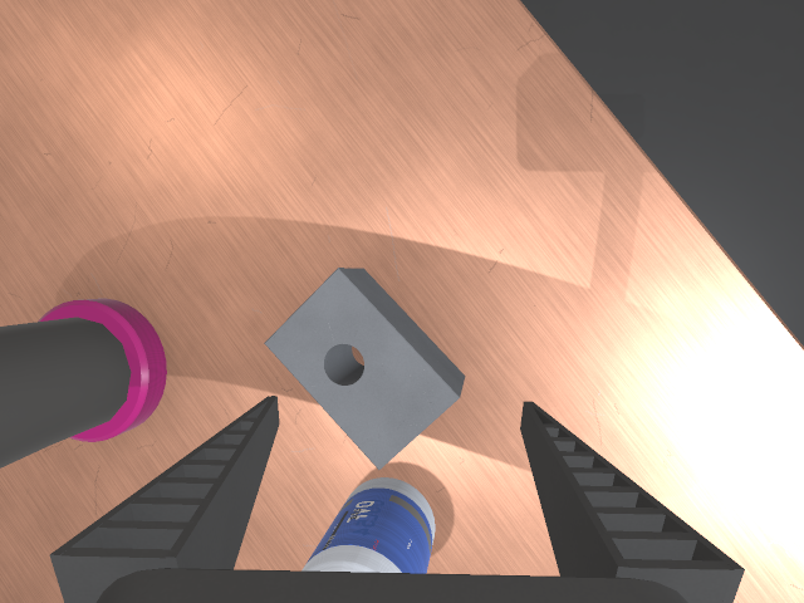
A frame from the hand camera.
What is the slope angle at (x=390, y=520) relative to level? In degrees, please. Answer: 90
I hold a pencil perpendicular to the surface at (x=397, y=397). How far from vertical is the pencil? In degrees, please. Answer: 0
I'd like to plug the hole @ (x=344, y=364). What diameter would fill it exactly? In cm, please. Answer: 2.1
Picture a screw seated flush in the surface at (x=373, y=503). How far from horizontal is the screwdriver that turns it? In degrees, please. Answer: 0
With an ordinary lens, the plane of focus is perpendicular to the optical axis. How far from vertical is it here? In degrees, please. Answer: 79
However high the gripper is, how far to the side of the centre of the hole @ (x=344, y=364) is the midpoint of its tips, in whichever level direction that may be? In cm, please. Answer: 4.0
